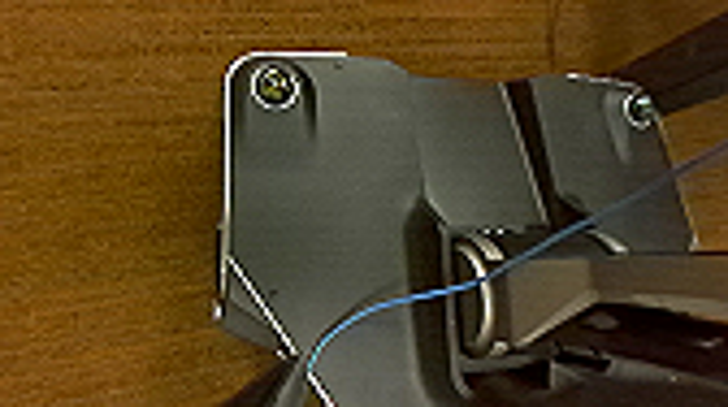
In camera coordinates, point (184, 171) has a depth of 0.70 meters.
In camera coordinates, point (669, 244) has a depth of 0.58 meters.
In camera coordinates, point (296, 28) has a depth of 0.77 meters.
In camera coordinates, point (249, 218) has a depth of 0.41 meters.
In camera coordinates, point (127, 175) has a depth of 0.68 meters.
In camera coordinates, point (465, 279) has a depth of 0.38 meters.
